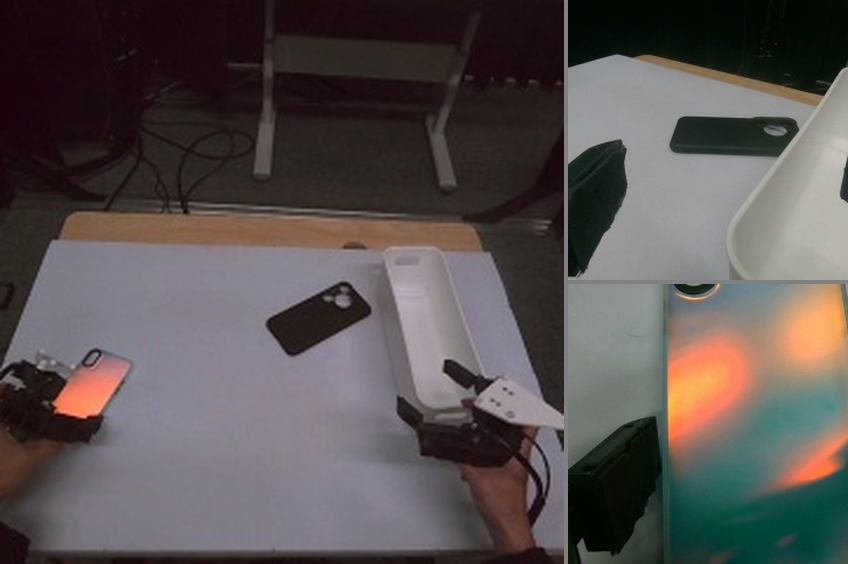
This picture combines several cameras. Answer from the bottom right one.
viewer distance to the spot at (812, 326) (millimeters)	99
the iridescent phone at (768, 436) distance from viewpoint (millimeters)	85
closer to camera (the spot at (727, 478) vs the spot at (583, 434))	spot at (727, 478)
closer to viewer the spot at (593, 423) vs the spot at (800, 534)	spot at (800, 534)
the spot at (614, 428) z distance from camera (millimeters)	103
